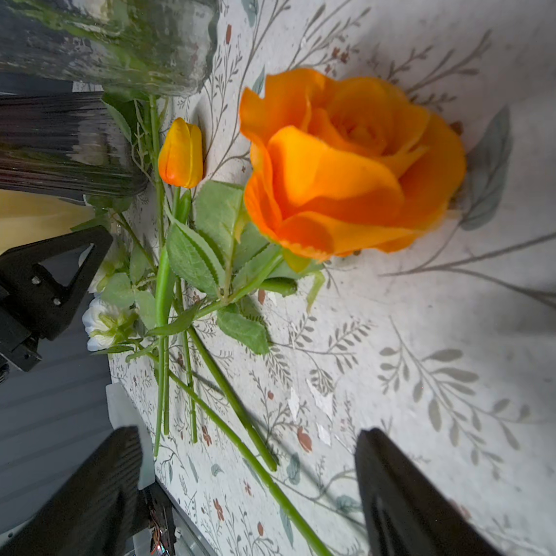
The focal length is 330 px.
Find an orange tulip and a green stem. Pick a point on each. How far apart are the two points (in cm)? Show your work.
Orange tulip: pixel (182, 151), depth ≈ 23.6 cm
Green stem: pixel (262, 474), depth ≈ 21.5 cm
Difference in the image plane ≈ 21.2 cm
Depth difference = 23.6 − 21.5 = 2.1 cm
Straight-line distance = √(difference in the image plane² + depth difference²) = √(21.2² + 2.1²) = 21.3 cm
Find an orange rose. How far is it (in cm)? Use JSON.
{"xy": [357, 159], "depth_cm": 8.5}
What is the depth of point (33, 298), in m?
0.240
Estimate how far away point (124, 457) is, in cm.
8.9
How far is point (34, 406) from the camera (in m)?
0.704
